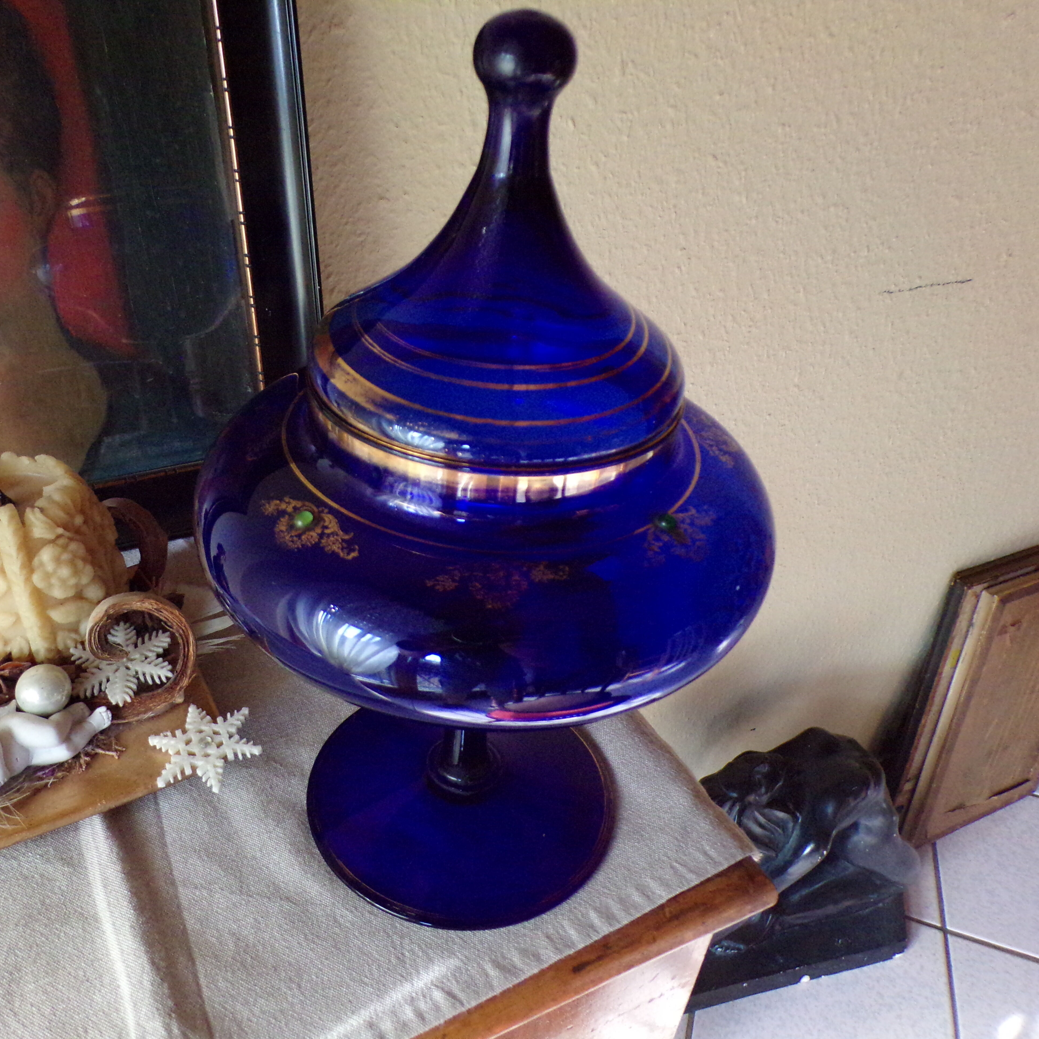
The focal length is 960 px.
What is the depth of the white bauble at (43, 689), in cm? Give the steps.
Endpoints: (14, 690), (71, 690)
True size ≈ 2.2 cm
Size in the image = 71 − 14 = 57 px
Depth = focal length × true size / size in the image = 960 × 2.2 / 57 = 37.1 cm
